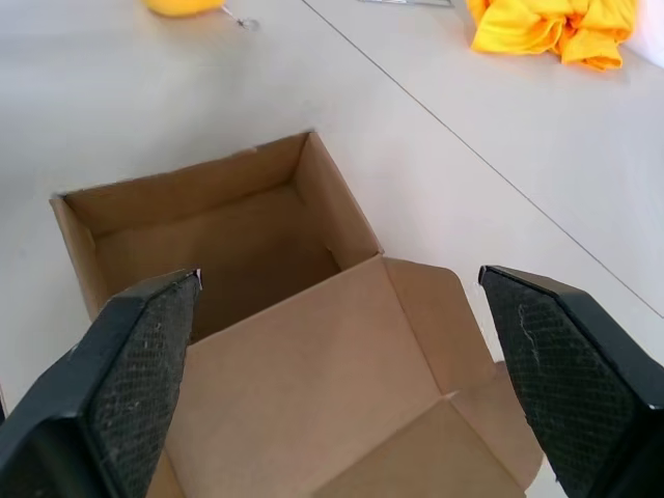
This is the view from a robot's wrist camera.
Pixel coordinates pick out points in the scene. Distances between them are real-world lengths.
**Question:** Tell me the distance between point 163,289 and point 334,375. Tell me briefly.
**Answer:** 154 millimetres or so.

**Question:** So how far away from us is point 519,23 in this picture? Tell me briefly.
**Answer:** 499 millimetres.

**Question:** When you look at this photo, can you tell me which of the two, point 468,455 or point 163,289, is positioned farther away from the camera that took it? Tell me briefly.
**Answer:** I think point 468,455.

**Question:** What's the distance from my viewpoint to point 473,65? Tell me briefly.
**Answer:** It's roughly 487 millimetres from the lens.

